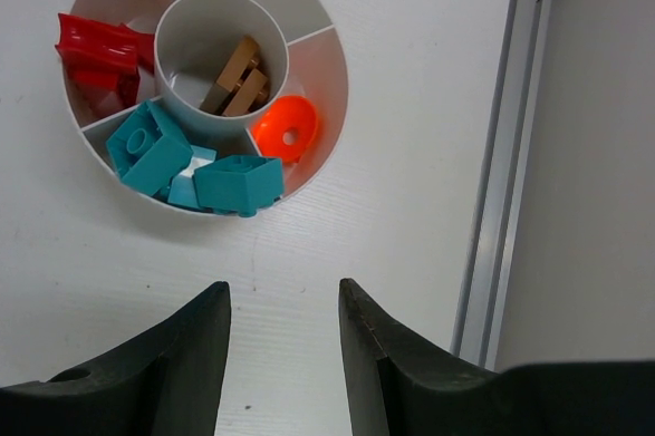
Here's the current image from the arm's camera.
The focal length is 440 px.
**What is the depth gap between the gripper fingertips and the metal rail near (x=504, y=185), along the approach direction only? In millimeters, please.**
About 221 mm along the axis.

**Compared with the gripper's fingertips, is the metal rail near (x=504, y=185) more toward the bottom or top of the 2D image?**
The metal rail near (x=504, y=185) is closer to the top edge than the gripper's fingertips.

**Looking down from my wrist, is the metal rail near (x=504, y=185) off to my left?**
no

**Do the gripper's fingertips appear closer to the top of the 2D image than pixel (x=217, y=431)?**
Yes.

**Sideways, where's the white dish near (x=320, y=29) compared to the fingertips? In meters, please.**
For the white dish near (x=320, y=29): 0.018 m right.

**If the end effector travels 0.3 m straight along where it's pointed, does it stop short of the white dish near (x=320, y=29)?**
no

